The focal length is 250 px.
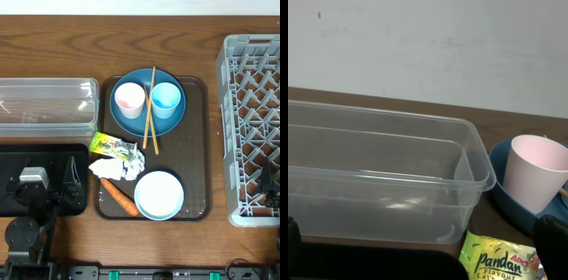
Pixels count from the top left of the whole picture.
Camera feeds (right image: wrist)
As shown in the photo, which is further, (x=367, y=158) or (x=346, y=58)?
(x=346, y=58)

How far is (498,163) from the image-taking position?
1.242 feet

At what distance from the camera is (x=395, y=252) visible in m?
0.217

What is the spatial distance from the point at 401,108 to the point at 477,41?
8.57 inches

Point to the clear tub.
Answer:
[320,164]

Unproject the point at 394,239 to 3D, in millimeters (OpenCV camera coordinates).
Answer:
(-37, 107, 271)

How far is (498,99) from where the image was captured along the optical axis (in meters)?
0.616

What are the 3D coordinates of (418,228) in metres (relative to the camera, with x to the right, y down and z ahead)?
(-0.010, 0.092, 0.263)

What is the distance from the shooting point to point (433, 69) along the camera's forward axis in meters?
0.575

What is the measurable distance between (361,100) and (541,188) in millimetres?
425

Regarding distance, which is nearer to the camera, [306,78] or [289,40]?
[289,40]

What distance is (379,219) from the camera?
251 mm

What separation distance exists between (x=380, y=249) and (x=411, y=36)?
1.484 ft

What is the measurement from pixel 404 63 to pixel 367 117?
283mm

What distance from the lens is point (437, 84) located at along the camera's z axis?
0.593 m

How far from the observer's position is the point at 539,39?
21.70 inches

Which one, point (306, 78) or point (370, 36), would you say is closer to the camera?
point (370, 36)

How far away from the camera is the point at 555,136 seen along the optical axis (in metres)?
0.554
